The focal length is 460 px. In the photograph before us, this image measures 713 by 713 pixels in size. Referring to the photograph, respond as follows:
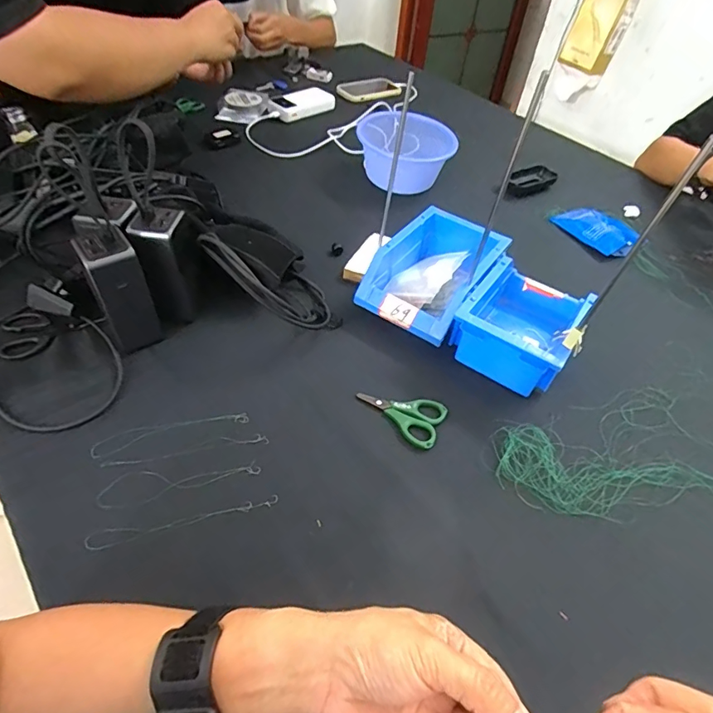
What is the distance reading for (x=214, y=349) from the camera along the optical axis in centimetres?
53.8

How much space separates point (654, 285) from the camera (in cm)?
69.1

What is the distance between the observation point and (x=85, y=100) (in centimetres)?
62.6

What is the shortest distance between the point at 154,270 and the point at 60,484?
22.8cm

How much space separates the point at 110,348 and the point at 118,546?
23.1 cm

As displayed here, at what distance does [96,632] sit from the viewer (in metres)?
0.28

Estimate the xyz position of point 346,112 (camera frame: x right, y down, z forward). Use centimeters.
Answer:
(-2.3, -54.7, 104.1)

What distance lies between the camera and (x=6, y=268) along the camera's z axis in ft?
1.81

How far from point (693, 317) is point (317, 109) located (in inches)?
31.83

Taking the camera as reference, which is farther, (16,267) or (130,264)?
(16,267)

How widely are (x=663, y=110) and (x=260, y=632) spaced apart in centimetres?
201.0

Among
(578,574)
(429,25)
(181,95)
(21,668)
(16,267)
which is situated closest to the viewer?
(21,668)

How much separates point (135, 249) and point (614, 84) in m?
1.86

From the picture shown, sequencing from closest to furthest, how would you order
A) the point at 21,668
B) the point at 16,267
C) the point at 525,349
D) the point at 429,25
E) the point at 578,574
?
the point at 21,668 → the point at 578,574 → the point at 525,349 → the point at 16,267 → the point at 429,25

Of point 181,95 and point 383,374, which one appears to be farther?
point 181,95

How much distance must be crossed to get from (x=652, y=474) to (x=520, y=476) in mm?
144

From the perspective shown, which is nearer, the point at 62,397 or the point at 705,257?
the point at 62,397

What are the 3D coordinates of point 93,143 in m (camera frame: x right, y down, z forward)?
(-0.332, -0.269, 0.590)

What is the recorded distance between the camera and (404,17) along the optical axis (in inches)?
88.67

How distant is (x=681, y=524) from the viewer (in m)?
0.44

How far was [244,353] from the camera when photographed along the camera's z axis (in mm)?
539

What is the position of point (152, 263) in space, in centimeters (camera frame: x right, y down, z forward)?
(-21.5, -9.8, 49.0)

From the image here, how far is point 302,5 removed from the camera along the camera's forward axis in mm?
1228
